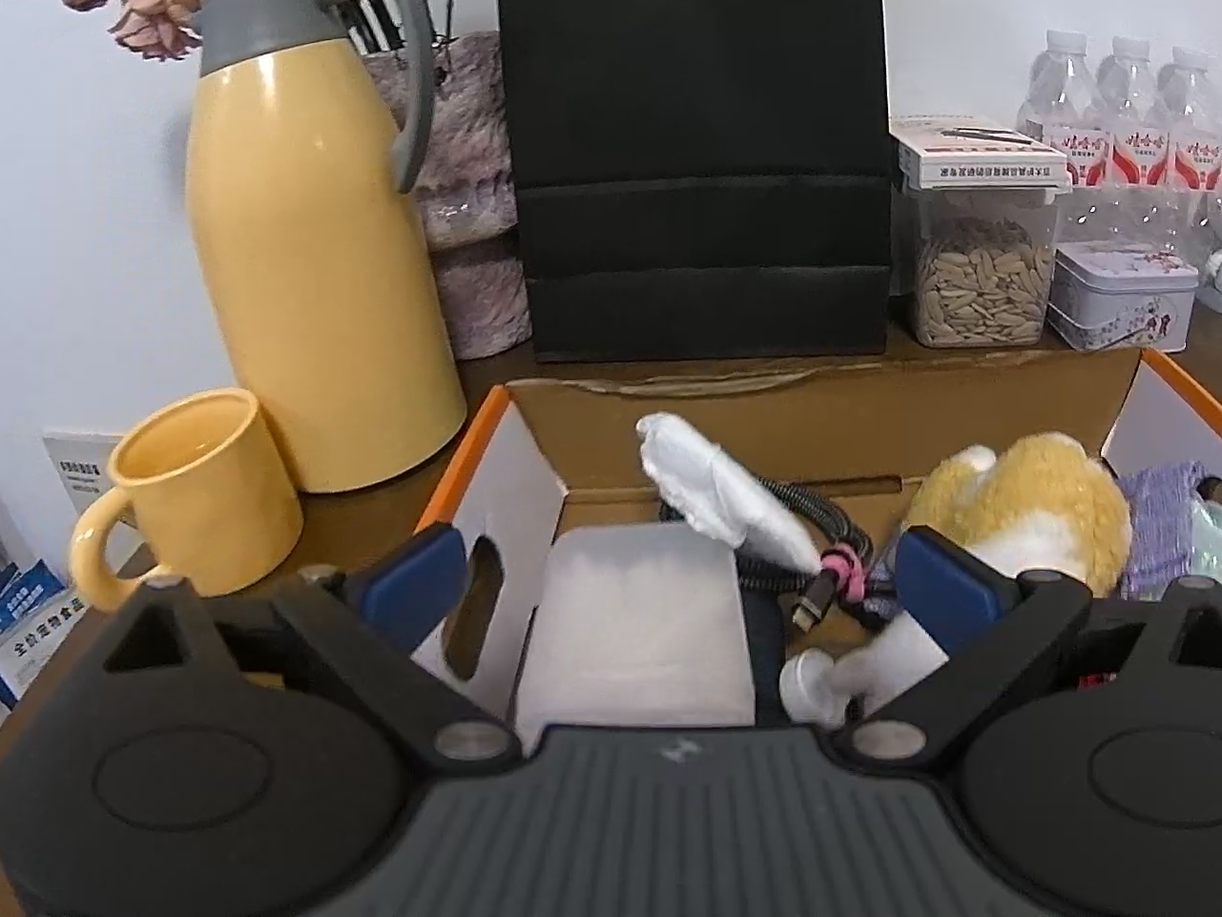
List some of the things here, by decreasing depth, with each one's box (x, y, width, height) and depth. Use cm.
plastic water bottle: [1017, 31, 92, 157], 47.1 cm
stone flower vase: [363, 31, 168, 329], 46.7 cm
plastic water bottle: [1097, 36, 74, 211], 46.5 cm
white plastic container: [1048, 243, 151, 110], 43.5 cm
white plastic container: [890, 116, 181, 231], 43.5 cm
yellow mug: [70, 388, 232, 223], 28.4 cm
white plastic packet: [636, 412, 184, 162], 22.3 cm
white plastic container: [778, 611, 170, 119], 21.2 cm
plush toy: [778, 433, 354, 295], 19.7 cm
white plastic container: [515, 522, 241, 227], 19.2 cm

